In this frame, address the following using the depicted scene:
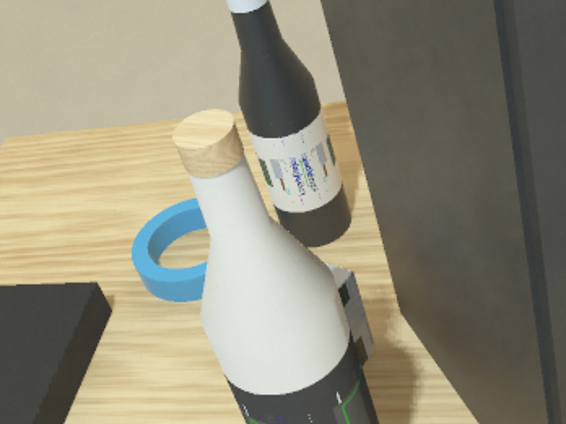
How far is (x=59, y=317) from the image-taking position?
0.835m

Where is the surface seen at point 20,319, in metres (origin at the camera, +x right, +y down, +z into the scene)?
(-0.213, 0.087, 0.846)

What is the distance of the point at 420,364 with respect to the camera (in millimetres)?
751

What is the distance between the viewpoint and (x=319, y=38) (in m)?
2.661

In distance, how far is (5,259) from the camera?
3.199ft

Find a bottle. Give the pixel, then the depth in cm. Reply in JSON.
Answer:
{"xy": [285, 119], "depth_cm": 79.5}

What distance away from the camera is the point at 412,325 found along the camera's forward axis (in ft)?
2.534

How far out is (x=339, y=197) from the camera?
86.2 centimetres

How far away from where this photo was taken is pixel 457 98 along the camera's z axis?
1.538ft

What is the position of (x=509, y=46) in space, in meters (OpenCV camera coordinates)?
(0.084, -0.061, 0.400)

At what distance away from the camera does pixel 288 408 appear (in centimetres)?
57.0
